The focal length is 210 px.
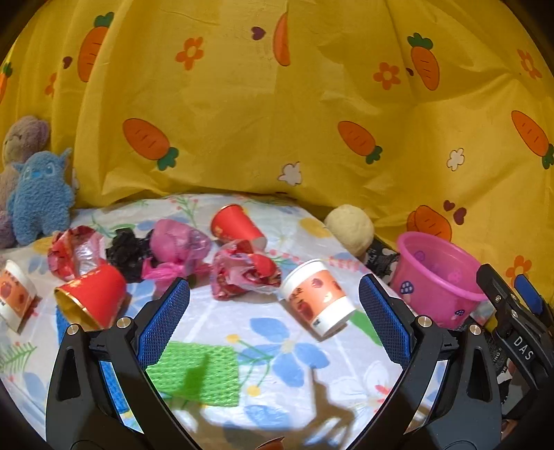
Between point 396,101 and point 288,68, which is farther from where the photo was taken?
point 396,101

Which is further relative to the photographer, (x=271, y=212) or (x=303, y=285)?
(x=271, y=212)

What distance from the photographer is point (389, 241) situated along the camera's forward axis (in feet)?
2.060

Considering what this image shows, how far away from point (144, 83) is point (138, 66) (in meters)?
0.050

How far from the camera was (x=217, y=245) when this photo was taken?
0.372 meters

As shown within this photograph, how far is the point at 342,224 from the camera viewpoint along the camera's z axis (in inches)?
20.02

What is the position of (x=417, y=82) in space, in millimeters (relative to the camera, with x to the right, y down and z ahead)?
(423, -406, 413)

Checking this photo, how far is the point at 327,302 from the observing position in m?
0.217

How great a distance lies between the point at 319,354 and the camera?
20.6cm

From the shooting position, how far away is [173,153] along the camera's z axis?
44.9 centimetres

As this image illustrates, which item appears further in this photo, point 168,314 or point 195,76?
point 195,76

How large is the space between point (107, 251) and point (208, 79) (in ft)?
1.242

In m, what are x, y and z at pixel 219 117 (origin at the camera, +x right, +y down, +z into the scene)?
(-0.112, -0.212, 0.386)

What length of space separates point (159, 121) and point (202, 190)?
20.5 cm

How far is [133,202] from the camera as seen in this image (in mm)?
418

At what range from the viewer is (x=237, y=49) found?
0.304m

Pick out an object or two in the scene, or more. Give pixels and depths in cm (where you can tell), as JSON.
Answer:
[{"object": "brown plush", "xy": [20, 142]}, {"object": "yellow carrot-print cloth", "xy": [277, 121], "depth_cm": 39.2}, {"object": "blue plush", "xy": [39, 199]}, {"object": "cream ball", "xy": [350, 227], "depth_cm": 49.9}, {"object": "floral tablecloth", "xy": [297, 350], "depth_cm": 21.0}, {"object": "pink bag", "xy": [176, 248], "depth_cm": 23.9}]

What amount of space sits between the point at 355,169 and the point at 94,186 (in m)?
0.697
